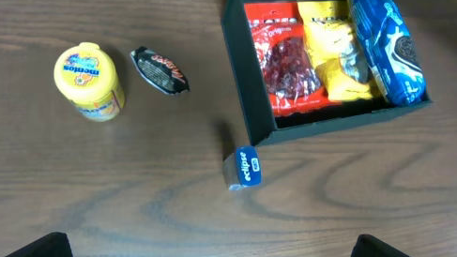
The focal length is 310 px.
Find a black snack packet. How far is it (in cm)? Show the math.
Pixel: (159, 71)
Opposite edges: (133, 51), (184, 90)
Size in pixels = √((184 - 133)² + (90 - 51)²) = 64 px
True size ≈ 7.9 cm
Distance = focal length · true size / size in pixels = 310 · 7.9 / 64 = 38.3 cm
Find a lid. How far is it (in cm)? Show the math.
Pixel: (84, 67)
Opposite edges: (57, 86), (111, 59)
Size in pixels = √((111 - 57)² + (86 - 59)²) = 60 px
True size ≈ 5.5 cm
Distance = focal length · true size / size in pixels = 310 · 5.5 / 60 = 28.4 cm
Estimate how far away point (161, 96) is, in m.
0.384
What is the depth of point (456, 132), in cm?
43.2
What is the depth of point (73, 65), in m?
0.282
